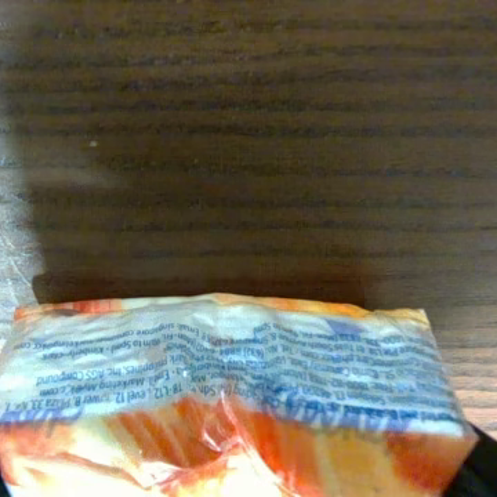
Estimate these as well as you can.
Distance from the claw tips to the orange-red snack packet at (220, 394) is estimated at 3.6 cm.
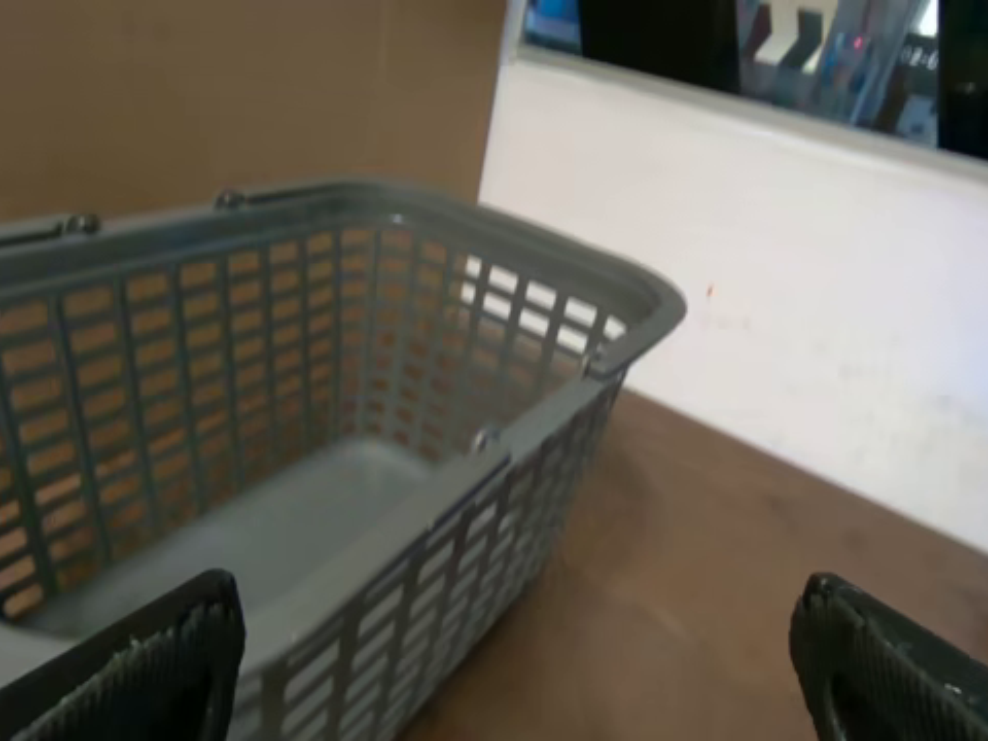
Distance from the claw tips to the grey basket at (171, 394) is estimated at 42.5 cm.
